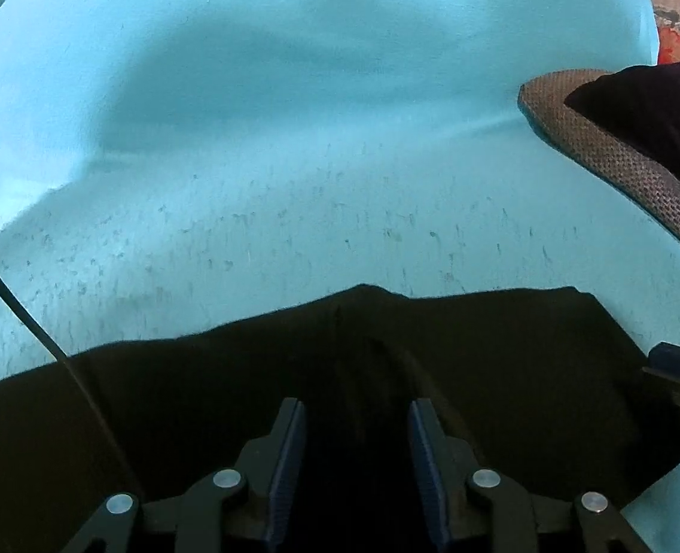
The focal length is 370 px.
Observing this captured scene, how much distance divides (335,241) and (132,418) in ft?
0.588

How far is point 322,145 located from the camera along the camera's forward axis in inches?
15.69

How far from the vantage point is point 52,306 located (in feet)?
0.666

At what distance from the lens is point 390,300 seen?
172 millimetres

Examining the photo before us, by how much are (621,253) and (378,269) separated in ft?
0.784

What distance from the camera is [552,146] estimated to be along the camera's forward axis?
0.459 metres

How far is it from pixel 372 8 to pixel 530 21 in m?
0.259

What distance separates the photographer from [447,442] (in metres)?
0.087

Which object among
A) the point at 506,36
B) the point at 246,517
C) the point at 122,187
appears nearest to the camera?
the point at 246,517

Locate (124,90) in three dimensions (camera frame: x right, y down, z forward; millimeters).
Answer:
(-269, -240, 363)

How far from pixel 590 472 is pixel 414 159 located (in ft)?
1.103

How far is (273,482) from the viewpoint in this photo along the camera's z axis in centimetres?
7.3

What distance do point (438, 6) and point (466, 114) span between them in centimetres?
17.0

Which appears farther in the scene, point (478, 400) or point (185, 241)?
point (185, 241)

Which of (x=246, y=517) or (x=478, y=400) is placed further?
(x=478, y=400)

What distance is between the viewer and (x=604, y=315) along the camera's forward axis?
0.572 feet

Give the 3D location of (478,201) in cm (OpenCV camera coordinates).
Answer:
(12.4, -7.0, 31.4)

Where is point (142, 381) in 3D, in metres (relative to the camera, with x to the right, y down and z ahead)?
(-0.077, 0.039, 0.125)

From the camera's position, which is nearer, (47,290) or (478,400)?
(478,400)

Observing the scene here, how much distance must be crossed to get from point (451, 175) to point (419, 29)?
24.5 centimetres

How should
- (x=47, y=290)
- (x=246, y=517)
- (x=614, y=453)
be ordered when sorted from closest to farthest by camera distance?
(x=246, y=517), (x=614, y=453), (x=47, y=290)

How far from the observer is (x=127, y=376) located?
0.125 meters

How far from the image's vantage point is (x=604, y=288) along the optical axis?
0.767ft
